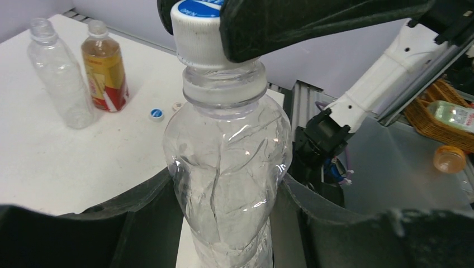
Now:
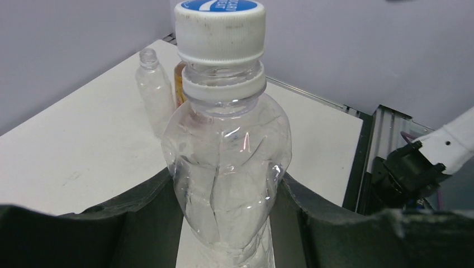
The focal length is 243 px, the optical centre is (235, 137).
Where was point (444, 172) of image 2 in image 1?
[349, 131]
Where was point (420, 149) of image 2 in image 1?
[330, 115]
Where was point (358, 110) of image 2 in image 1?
[279, 86]
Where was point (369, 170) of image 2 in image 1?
[292, 139]
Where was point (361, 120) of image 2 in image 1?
[283, 95]
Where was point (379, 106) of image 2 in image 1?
[297, 81]
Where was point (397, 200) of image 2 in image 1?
[316, 161]
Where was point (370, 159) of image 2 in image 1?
[293, 129]
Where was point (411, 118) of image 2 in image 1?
[322, 90]
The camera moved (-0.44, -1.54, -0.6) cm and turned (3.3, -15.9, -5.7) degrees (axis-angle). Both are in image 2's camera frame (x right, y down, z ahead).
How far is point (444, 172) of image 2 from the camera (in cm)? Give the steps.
Same point in image 1: (349, 131)
Lens distortion: small
Without the rotation = (349, 131) rotated by (-3.3, 15.9, 5.7) degrees = (446, 163)
Parallax in y = 163 - 172 = -9 px, too small to triangulate
Depth ≈ 37.5 cm
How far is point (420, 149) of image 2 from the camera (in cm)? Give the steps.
Same point in image 1: (330, 115)
Lens distortion: small
Without the rotation = (330, 115) rotated by (-3.3, 15.9, 5.7) degrees = (421, 141)
Parallax in y = 141 - 149 = -8 px, too small to triangulate
Depth ≈ 39.5 cm
